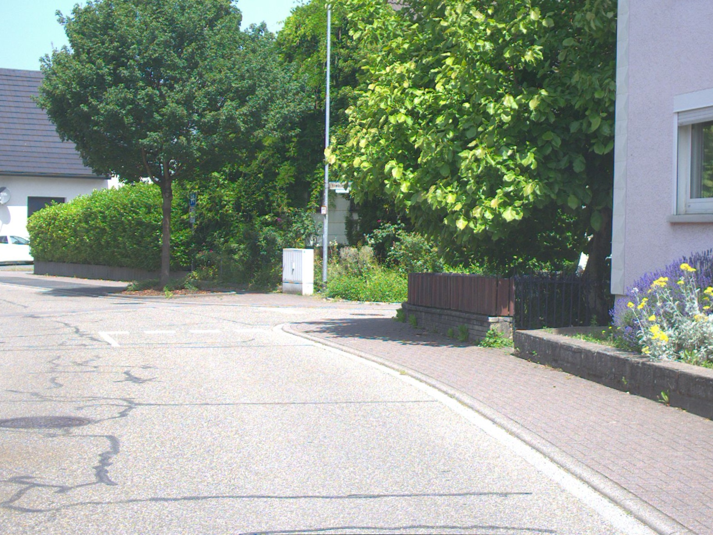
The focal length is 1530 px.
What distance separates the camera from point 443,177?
21296 mm

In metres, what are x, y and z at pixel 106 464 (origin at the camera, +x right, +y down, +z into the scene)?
(-1.74, 1.36, 10.64)

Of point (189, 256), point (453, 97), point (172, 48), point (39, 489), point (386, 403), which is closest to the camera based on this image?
point (39, 489)

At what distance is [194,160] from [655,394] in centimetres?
2558

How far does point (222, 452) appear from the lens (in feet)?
37.0

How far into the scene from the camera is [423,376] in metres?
17.0

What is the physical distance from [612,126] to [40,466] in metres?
10.7

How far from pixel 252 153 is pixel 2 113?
4005cm

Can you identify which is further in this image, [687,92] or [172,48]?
[172,48]

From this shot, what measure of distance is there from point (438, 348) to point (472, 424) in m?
7.90

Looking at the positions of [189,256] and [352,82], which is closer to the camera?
[352,82]

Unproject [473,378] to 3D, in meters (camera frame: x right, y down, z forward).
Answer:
(1.29, 1.21, 16.72)

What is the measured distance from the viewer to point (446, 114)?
21584mm

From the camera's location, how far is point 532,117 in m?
20.0

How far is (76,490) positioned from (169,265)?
1527 inches

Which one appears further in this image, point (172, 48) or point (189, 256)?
point (189, 256)

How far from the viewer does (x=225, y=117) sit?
36101 mm

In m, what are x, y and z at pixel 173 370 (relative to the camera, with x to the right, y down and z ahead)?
(-2.20, 1.22, 18.36)

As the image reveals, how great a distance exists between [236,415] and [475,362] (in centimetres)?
575

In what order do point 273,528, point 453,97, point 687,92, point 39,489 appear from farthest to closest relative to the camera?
point 453,97 > point 687,92 > point 39,489 > point 273,528

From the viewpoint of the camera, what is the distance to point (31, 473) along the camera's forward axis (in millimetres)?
10349

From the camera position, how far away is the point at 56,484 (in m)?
9.83

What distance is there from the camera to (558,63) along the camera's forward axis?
21.2 m
